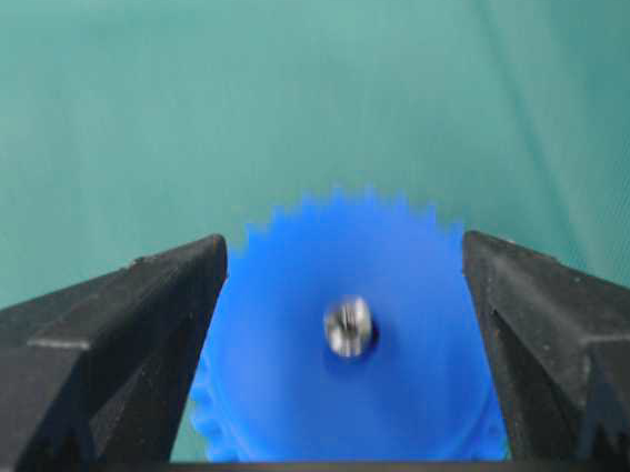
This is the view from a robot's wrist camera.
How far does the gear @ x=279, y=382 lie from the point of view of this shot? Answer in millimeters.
Maybe 162 mm.

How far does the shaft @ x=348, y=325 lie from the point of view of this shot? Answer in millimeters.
Maybe 163 mm.

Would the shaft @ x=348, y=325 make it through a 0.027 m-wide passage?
yes

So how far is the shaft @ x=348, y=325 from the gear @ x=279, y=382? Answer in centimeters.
About 2.0 cm.

